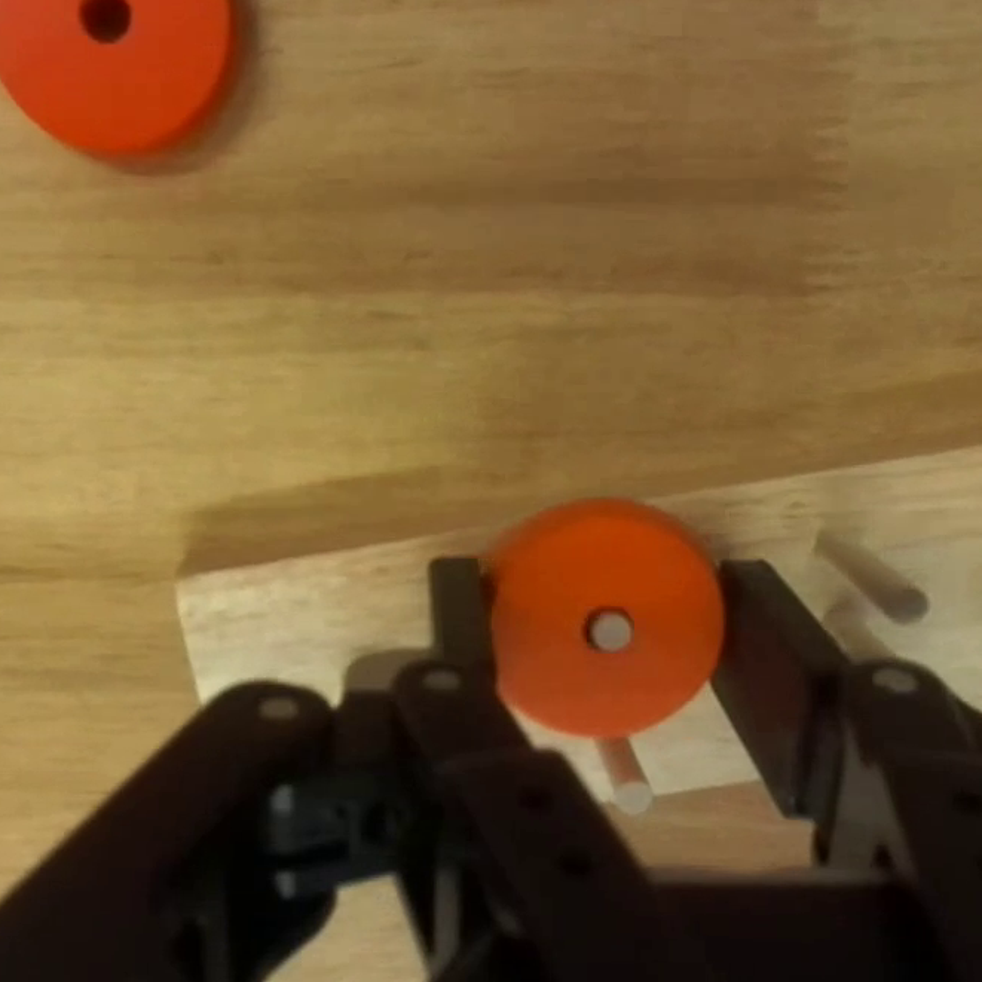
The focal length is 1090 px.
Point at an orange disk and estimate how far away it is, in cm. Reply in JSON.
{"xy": [599, 687], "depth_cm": 15.8}
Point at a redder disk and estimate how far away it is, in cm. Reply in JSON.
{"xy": [115, 89], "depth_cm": 15.6}
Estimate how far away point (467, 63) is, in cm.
16.5
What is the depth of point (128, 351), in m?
0.176
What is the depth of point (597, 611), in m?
0.158
